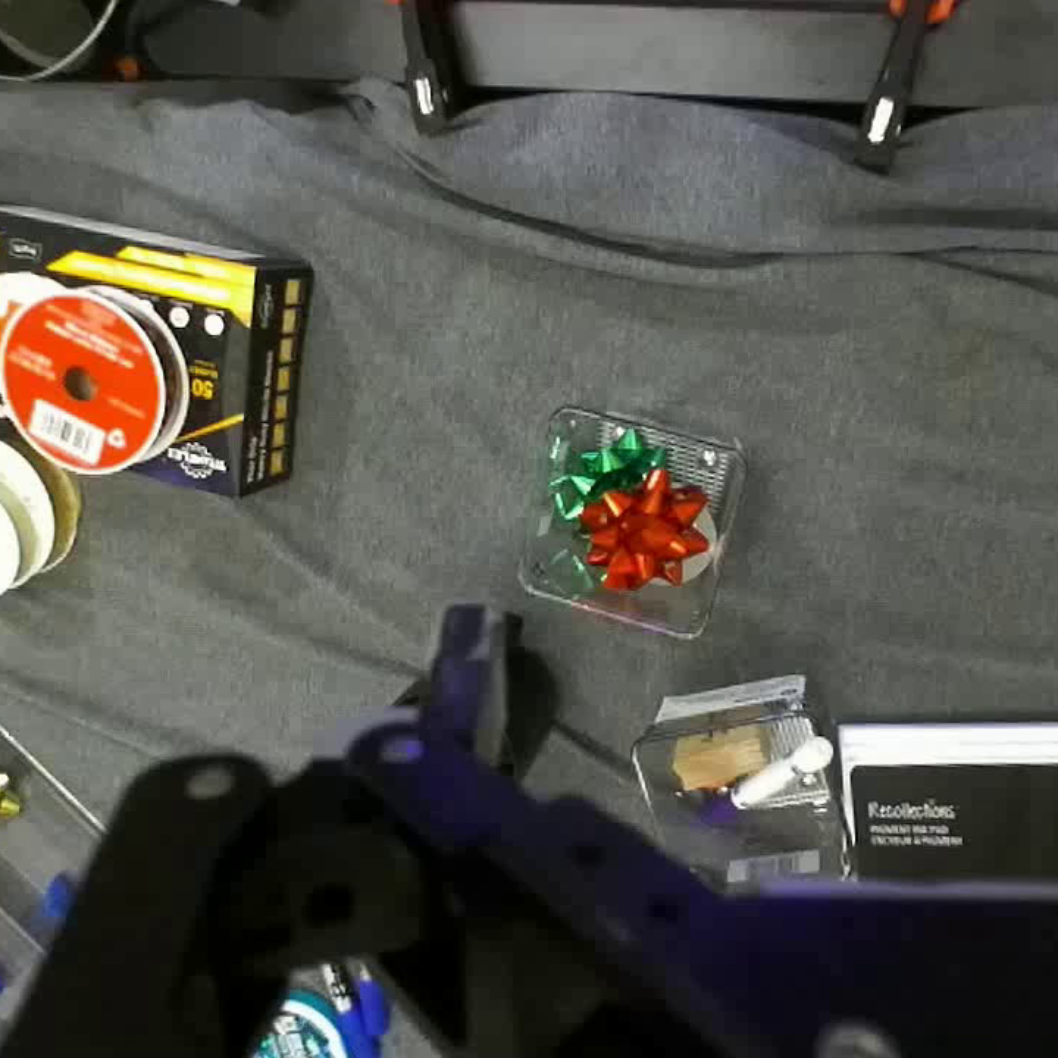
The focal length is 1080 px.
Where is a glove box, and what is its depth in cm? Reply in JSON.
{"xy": [272, 382], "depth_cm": 62.2}
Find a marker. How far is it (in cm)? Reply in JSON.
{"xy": [744, 795], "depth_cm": 59.8}
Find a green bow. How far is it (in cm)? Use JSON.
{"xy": [603, 469], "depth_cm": 59.6}
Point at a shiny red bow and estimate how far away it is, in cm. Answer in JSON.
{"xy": [644, 531], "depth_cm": 56.3}
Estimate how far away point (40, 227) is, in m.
0.590
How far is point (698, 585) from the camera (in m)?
0.625
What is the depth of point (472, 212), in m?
0.590
